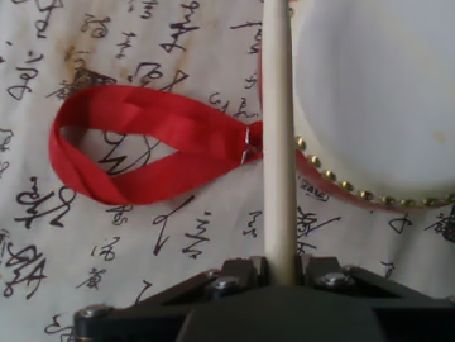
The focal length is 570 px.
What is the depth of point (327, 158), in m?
0.325
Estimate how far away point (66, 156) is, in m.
0.404
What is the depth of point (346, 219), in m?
0.433
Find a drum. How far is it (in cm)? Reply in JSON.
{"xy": [422, 62], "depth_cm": 32.3}
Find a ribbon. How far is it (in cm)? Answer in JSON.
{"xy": [215, 141], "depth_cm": 41.2}
